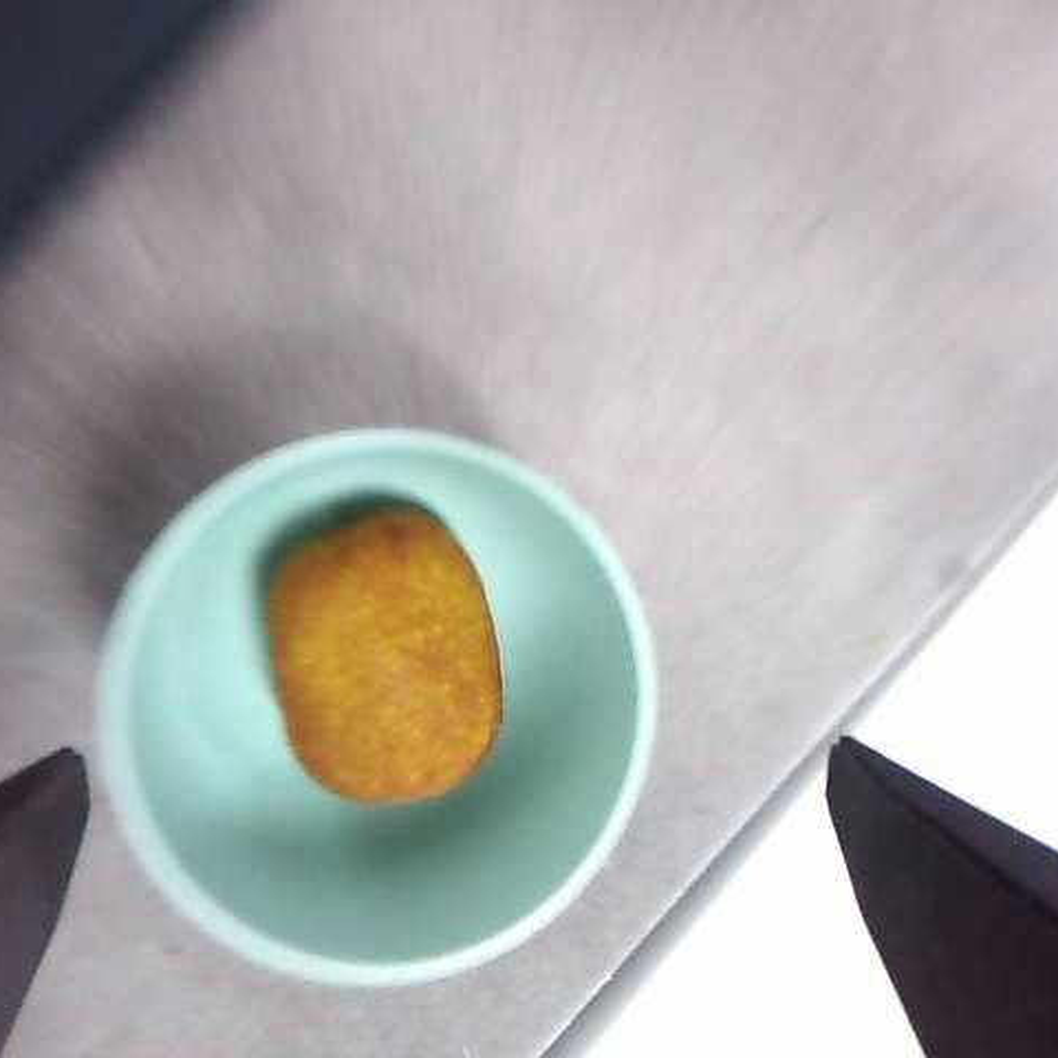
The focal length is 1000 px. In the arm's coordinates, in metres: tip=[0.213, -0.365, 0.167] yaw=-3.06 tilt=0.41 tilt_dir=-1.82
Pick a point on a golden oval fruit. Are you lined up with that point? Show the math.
Golden oval fruit: at (386, 655)
Where the gripper would land: (400, 672)
Gap right in the image: about -0.004 m
Gap up in the image: about 0.004 m
Image right, in the arm's axes = (cos(yaw), sin(yaw)) = (cos(-3.06), sin(-3.06)) = (-0.997, -0.082)
Image up, in the arm's axes = (-sin(yaw), cos(yaw)) = (0.082, -0.997)
Move = gap right * image right + gap up * image up = -0.004 * (-0.997, -0.082) + 0.004 * (0.082, -0.997) = (0.004, -0.004) m
Goal = tip + move = (0.213, -0.365) + (0.004, -0.004) = (0.217, -0.369) m
Length of the move = sqrt(0.004^2 + (-0.004)^2) = 0.006 m
Lined up (within 0.02 m)? 0.006 < 0.02, so yes
